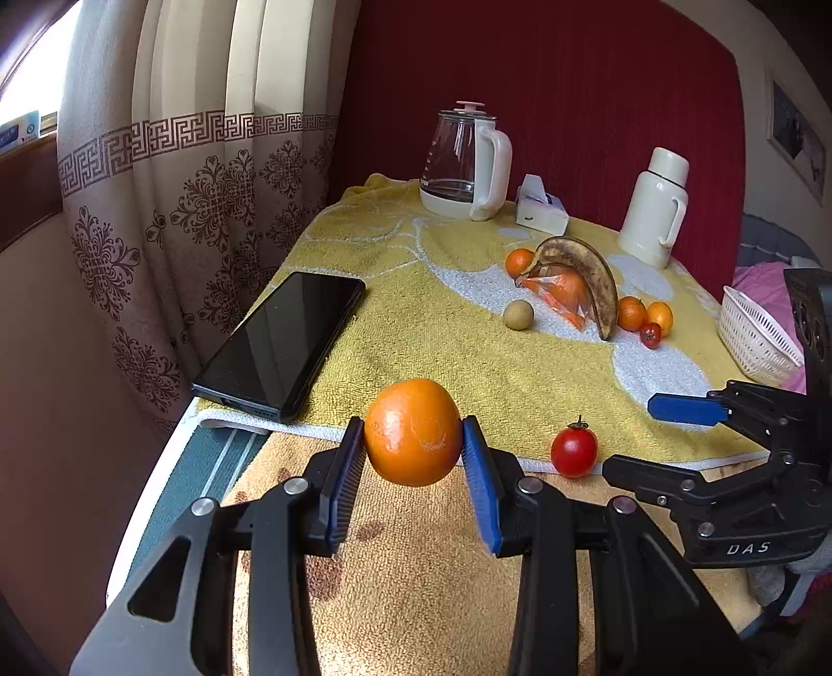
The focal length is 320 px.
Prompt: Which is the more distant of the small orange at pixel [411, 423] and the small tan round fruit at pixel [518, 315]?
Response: small tan round fruit

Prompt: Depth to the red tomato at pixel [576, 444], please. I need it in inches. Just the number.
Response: 6

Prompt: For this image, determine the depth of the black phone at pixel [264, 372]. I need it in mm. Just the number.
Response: 184

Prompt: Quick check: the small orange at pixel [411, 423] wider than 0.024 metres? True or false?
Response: true

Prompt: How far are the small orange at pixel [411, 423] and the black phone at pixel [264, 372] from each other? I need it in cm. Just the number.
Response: 12

